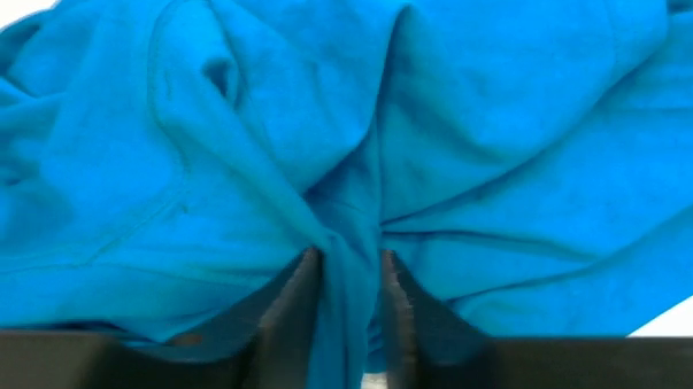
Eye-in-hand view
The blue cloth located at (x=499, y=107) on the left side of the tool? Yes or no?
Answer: No
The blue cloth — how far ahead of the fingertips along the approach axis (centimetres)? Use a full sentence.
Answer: Counting only the direction the gripper points, the blue cloth is ahead of the jaw tips by 4.0 cm.
